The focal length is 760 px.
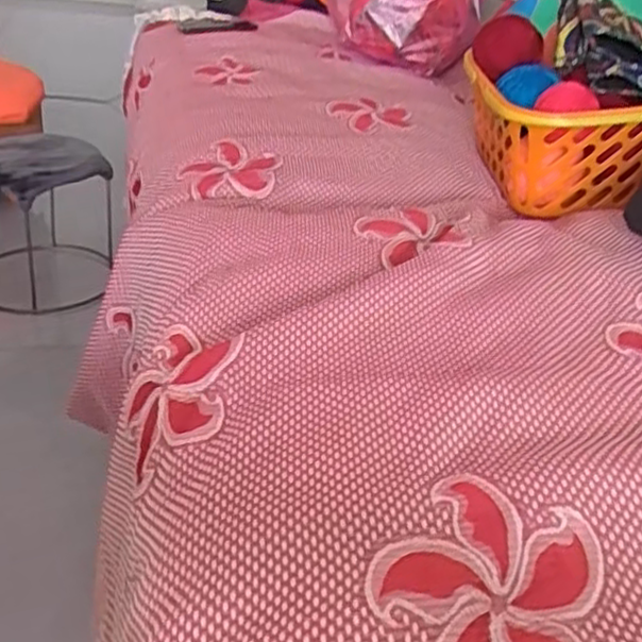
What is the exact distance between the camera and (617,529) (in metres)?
0.433

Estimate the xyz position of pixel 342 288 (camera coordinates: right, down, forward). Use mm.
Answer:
(19, -28, 652)

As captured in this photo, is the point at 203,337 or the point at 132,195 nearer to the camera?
the point at 203,337

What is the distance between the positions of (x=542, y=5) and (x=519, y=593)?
1.408 m

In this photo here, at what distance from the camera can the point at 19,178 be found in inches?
52.94

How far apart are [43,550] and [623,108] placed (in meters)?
0.954

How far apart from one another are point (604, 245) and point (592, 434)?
0.311 meters

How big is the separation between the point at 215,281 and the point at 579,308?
12.72 inches

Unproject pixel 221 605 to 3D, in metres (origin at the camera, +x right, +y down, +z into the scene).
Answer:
(-0.053, 0.152, 0.414)

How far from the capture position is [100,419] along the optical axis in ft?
3.210

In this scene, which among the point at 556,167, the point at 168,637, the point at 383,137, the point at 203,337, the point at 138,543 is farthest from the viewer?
the point at 383,137

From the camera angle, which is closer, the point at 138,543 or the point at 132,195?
the point at 138,543

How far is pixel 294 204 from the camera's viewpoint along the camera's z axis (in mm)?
857

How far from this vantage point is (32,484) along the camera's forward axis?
47.46 inches

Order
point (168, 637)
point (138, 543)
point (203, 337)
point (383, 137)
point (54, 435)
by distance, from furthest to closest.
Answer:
point (54, 435) → point (383, 137) → point (203, 337) → point (138, 543) → point (168, 637)

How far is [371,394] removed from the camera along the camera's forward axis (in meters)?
0.537

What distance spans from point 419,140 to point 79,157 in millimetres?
690

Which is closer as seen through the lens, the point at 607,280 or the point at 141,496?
the point at 141,496

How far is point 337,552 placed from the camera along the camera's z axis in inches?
16.62

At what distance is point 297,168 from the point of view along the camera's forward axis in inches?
37.56

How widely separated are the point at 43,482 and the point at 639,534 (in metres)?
0.991

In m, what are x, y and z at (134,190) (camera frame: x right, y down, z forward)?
(-0.280, -0.196, 1.144)

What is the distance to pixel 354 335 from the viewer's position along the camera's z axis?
59.6 centimetres
